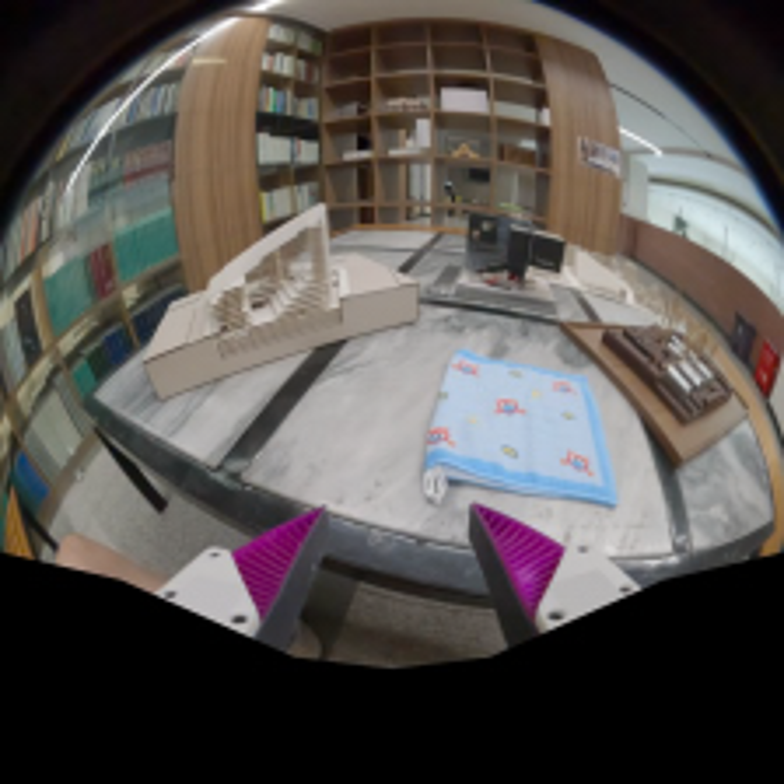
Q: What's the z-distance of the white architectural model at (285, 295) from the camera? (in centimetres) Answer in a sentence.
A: Seen from the camera, the white architectural model at (285, 295) lies at a depth of 52 centimetres.
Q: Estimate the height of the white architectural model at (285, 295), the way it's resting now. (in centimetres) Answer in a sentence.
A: The white architectural model at (285, 295) stands 22 centimetres high.
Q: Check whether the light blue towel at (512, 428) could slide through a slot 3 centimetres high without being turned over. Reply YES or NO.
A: YES
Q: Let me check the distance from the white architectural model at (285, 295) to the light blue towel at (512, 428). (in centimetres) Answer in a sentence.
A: A string stretched from the white architectural model at (285, 295) to the light blue towel at (512, 428) would measure 44 centimetres.
